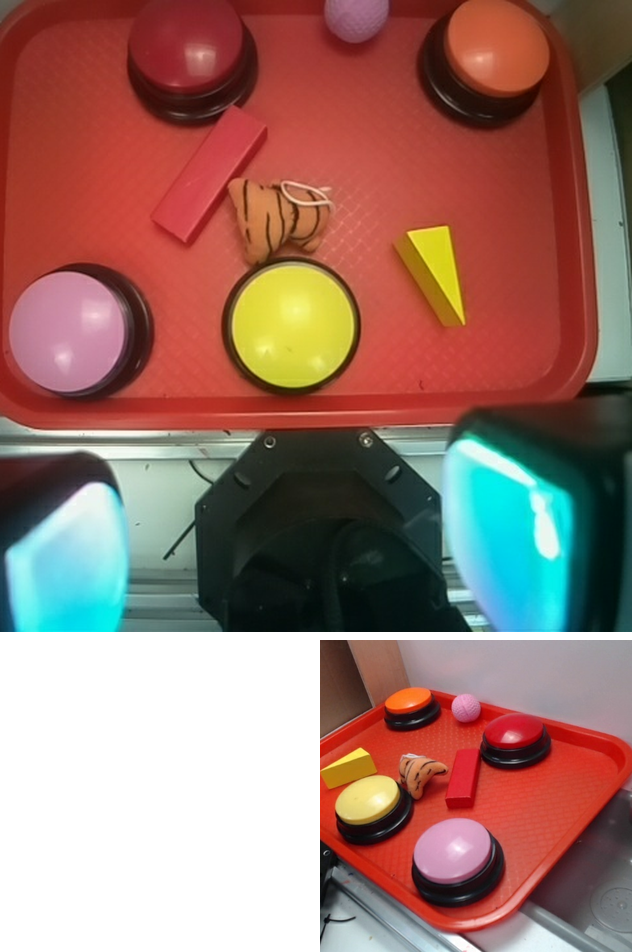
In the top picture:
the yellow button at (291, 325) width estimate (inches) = 3.1
